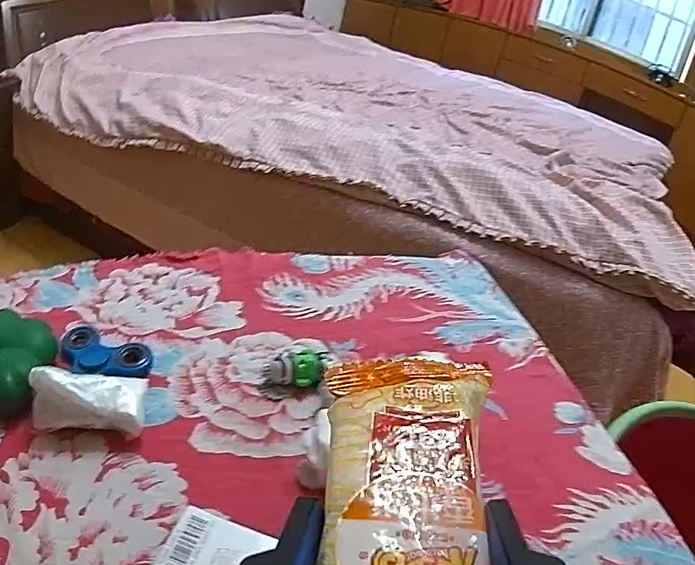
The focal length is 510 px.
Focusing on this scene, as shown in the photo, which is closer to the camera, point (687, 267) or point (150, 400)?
point (150, 400)

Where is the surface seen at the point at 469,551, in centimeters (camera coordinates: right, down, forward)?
(2.5, 5.5, 9.3)

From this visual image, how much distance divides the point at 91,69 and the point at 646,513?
66.50 inches

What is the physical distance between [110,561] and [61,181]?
140.9cm

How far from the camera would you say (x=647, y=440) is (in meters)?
0.39

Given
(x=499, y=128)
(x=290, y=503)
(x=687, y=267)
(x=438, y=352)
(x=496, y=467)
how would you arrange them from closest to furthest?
(x=290, y=503) → (x=496, y=467) → (x=438, y=352) → (x=687, y=267) → (x=499, y=128)

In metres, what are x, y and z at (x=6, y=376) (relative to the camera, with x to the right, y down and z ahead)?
(-0.208, 0.045, 0.255)

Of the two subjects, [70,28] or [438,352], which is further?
[70,28]

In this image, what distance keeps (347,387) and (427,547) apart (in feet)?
0.17

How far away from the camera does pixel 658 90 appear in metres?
2.42

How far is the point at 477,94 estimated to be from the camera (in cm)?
175.5

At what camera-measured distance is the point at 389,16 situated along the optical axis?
123.02 inches

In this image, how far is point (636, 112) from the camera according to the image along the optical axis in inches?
99.73

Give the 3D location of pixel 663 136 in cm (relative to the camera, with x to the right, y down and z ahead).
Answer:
(177.4, -94.0, 248.9)

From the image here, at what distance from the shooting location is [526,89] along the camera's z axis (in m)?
2.83

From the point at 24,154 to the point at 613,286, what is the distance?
165.5 cm

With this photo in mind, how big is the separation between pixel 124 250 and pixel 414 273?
41.78 inches

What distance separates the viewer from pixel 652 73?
2.57 metres

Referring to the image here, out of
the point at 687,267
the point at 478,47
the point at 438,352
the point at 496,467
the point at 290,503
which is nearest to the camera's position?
the point at 290,503

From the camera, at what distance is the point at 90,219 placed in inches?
52.86

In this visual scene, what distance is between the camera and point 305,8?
294.6cm

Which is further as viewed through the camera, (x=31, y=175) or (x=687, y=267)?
(x=31, y=175)

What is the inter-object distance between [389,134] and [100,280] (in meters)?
0.72
